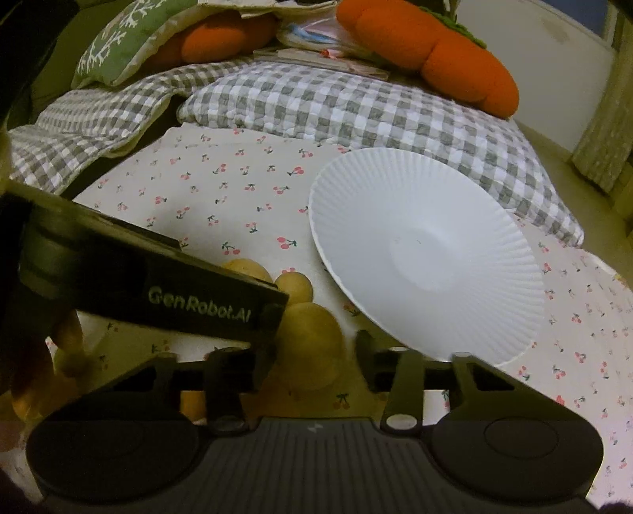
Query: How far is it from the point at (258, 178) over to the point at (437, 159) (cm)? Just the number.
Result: 21.2
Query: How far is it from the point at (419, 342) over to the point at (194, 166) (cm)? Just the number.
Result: 30.7
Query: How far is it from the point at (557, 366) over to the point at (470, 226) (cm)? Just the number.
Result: 15.9
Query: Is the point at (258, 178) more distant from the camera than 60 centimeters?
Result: Nope
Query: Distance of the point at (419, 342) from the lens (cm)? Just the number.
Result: 15.1
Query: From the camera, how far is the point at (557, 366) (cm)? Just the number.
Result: 18.2
